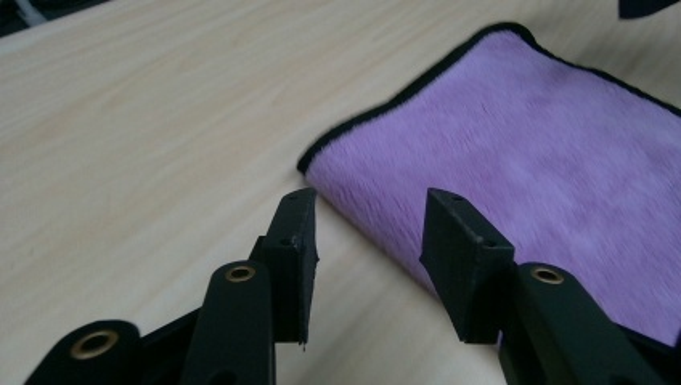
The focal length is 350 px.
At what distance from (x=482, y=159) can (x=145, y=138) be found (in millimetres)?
186

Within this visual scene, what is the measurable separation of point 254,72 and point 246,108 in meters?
0.035

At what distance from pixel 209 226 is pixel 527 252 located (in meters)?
0.145

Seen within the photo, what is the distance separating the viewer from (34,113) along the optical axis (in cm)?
20.3

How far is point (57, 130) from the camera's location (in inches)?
7.71

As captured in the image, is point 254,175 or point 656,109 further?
point 656,109

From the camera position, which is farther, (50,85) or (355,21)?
(355,21)

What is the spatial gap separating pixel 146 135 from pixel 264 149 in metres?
0.068

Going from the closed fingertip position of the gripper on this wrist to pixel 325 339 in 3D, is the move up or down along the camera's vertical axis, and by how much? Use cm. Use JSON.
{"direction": "down", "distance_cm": 5.1}

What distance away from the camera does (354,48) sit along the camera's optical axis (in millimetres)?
253

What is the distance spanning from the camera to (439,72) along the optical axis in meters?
0.225

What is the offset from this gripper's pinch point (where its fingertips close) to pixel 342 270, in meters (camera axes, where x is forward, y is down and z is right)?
(0.042, 0.027, -0.009)

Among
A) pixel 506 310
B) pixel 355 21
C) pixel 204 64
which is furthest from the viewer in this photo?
pixel 355 21

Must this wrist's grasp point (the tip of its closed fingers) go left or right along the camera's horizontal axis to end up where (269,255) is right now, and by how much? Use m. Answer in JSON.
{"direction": "left", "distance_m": 0.025}

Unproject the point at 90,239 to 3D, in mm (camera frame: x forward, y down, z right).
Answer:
(159, 22, -115)

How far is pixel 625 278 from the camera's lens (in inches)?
5.81

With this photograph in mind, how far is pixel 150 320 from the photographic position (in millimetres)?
140

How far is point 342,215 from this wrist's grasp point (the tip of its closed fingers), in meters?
0.059

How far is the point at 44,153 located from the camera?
18.6 centimetres

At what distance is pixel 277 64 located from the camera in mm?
239

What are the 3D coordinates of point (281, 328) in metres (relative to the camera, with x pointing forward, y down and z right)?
(0.080, 0.031, -0.014)

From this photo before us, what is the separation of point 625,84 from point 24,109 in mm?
374

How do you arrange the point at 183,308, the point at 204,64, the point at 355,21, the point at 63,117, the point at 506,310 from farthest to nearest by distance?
the point at 355,21 → the point at 204,64 → the point at 63,117 → the point at 183,308 → the point at 506,310

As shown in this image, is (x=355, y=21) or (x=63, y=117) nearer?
(x=63, y=117)

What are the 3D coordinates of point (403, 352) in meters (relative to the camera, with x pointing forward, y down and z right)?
(0.137, 0.063, 0.025)

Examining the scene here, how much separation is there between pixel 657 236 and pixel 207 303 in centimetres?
19.7

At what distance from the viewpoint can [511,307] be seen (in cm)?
6.8
